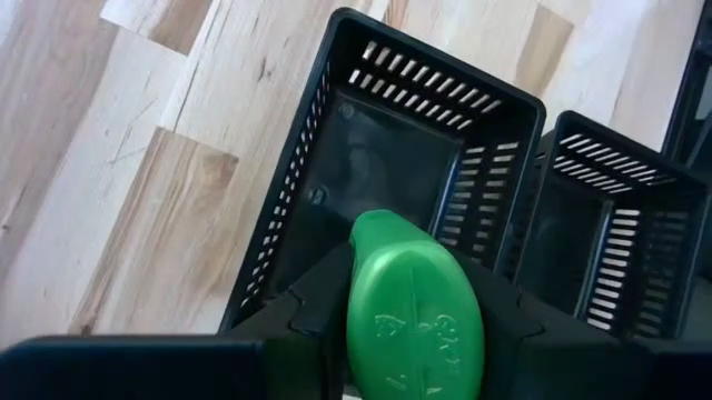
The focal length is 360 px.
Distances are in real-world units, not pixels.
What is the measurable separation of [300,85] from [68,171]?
0.130m

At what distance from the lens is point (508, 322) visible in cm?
6.1

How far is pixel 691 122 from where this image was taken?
295mm

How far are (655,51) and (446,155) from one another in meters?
0.226

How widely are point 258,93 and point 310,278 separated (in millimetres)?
158

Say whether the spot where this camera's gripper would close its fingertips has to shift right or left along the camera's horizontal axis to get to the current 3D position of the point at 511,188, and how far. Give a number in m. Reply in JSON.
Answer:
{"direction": "right", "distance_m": 0.070}

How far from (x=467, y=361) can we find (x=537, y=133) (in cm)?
15.3

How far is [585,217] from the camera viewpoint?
0.823 ft

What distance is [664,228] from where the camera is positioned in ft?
0.722

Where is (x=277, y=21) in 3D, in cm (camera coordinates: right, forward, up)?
(-4.8, 21.3, 10.7)

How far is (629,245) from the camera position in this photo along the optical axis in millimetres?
236

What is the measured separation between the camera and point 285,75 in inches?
8.39

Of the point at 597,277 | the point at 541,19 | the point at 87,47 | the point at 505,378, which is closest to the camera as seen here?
the point at 505,378

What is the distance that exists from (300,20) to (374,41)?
0.201ft

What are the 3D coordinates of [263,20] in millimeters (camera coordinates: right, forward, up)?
(-56, 210, 107)

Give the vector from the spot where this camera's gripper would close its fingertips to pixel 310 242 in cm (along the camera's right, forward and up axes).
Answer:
(-3.8, 10.4, -0.5)

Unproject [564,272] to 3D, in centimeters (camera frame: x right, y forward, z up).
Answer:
(14.5, 25.1, -4.9)

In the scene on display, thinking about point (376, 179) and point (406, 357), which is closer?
point (406, 357)

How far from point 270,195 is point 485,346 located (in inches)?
4.82

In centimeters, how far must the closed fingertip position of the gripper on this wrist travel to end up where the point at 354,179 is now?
11.8

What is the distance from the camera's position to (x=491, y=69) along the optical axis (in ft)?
0.837

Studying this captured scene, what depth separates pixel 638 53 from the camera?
29.7cm

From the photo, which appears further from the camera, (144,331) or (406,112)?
(406,112)

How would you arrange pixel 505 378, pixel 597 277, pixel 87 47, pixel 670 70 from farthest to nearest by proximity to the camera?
pixel 670 70 > pixel 597 277 > pixel 87 47 > pixel 505 378

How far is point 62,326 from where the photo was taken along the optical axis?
0.178m

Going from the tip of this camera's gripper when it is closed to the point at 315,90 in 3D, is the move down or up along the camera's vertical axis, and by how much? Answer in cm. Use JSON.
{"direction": "up", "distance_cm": 7.3}

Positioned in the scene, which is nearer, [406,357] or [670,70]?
[406,357]
